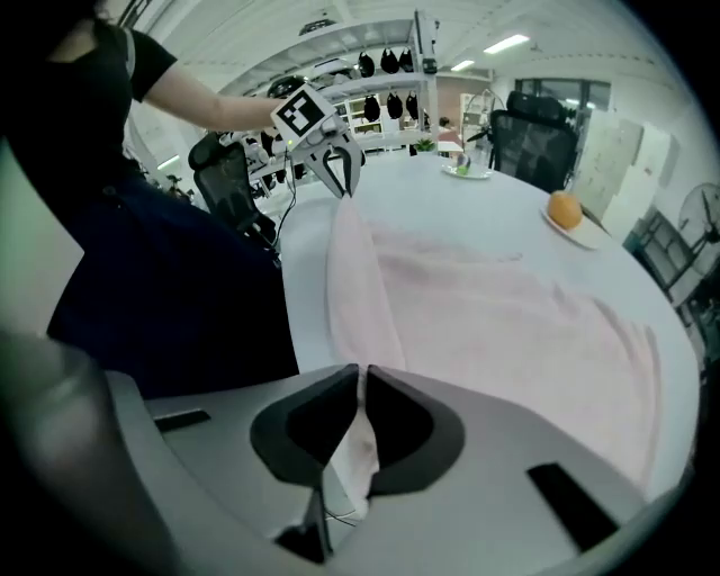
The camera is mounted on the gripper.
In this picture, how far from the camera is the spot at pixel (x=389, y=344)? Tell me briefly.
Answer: 0.164 m, roughly.
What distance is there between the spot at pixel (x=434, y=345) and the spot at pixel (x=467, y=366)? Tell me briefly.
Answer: The distance is about 0.037 m.
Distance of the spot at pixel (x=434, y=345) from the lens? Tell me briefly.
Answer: I'd estimate 0.156 m.
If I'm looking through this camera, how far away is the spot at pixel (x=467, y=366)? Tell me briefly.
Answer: Somewhere near 0.136 m.
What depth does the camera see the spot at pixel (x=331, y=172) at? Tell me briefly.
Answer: It's roughly 0.271 m from the lens.
